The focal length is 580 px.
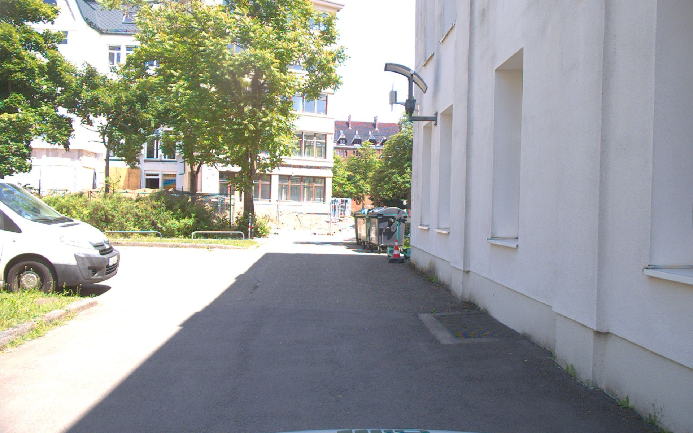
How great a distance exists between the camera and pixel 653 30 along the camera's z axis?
429 cm

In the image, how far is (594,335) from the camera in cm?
492

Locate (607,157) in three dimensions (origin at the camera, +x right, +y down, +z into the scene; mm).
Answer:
(2089, -434, 4773)

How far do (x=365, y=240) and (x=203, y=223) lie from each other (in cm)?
823

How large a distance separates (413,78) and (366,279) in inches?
161

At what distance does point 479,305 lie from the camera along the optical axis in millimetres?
8707

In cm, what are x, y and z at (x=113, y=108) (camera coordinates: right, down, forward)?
(-962, -404, 2353)

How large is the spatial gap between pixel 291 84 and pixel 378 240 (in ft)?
28.4

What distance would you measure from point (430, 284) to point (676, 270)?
23.8 feet

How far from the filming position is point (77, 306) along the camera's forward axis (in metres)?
7.83

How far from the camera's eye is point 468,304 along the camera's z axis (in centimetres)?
898

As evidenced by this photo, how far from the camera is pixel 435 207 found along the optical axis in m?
12.3

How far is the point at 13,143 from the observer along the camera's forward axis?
22.7 meters

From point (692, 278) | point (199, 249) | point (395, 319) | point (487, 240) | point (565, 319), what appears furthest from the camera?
point (199, 249)

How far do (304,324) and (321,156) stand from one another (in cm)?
5352

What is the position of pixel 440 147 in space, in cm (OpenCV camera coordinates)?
(180, -127, 1185)

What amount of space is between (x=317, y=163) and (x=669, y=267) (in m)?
54.3

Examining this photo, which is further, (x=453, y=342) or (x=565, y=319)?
(x=453, y=342)

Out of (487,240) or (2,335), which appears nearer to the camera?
(2,335)

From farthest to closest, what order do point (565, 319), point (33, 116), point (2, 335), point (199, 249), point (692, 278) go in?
point (33, 116) > point (199, 249) > point (2, 335) > point (565, 319) > point (692, 278)

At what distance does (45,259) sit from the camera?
9.13m

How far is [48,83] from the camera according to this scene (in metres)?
24.4

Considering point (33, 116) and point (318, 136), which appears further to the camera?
point (318, 136)
